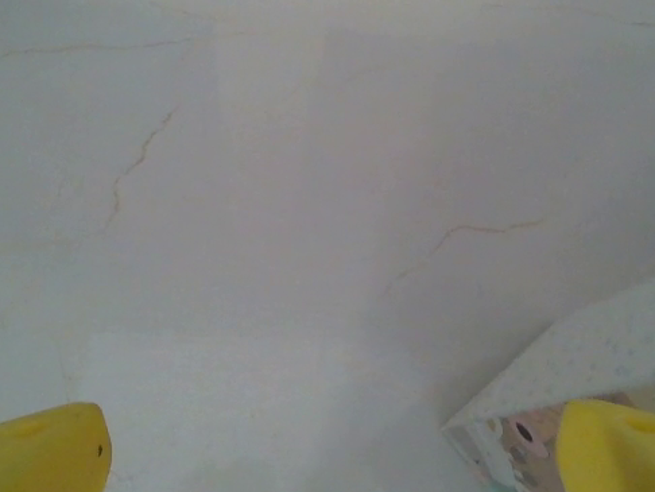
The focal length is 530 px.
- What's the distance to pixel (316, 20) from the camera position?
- Approximately 41.8 cm.
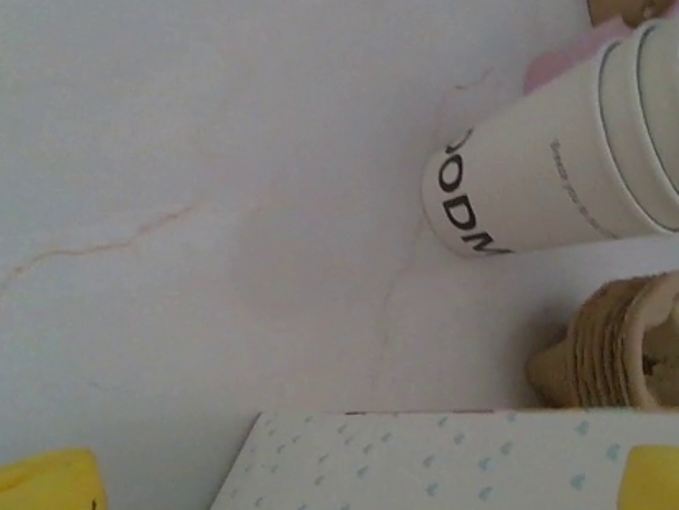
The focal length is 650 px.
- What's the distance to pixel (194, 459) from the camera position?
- Approximately 23.4 cm.
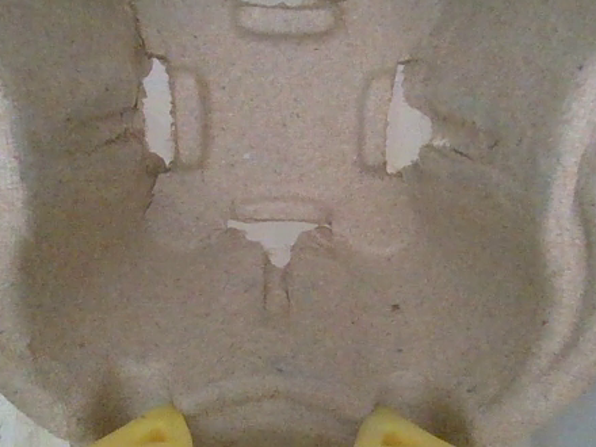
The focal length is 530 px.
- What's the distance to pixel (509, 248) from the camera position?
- Approximately 8.5 cm.
